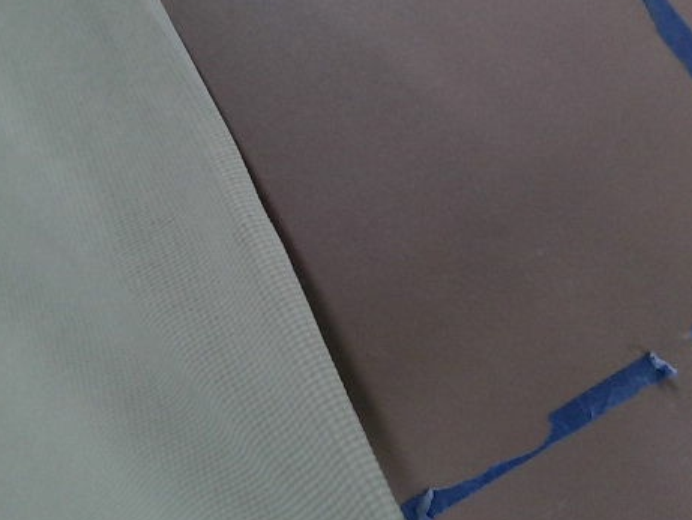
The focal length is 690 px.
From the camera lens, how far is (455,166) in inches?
10.82

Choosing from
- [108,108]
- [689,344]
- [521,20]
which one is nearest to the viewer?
[689,344]

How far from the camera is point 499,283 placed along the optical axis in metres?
0.268

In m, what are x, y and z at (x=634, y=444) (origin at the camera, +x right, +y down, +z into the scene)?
(0.104, 0.067, 0.254)

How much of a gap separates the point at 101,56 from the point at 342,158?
0.400 ft

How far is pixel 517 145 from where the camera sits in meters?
0.270

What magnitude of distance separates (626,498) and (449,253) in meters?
0.109

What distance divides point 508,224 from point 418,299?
4.6cm

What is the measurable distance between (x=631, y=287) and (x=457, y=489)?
0.100m

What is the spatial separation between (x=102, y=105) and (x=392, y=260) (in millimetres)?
148

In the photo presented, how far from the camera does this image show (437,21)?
0.280 meters

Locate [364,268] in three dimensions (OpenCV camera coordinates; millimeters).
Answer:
(7, 3, 280)

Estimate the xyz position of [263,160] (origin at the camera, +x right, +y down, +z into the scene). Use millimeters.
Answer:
(-35, -42, 291)

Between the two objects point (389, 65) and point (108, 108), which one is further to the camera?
point (108, 108)

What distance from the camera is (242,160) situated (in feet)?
0.957

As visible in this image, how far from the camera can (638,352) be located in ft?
0.838

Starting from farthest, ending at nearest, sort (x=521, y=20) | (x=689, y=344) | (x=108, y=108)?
(x=108, y=108), (x=521, y=20), (x=689, y=344)

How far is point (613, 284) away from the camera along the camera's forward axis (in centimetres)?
25.9

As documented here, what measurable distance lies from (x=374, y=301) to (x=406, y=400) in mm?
40

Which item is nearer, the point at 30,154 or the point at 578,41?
the point at 578,41

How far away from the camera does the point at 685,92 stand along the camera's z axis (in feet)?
0.847

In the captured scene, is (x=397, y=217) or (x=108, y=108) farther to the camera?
(x=108, y=108)

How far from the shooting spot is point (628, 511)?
25.4 cm
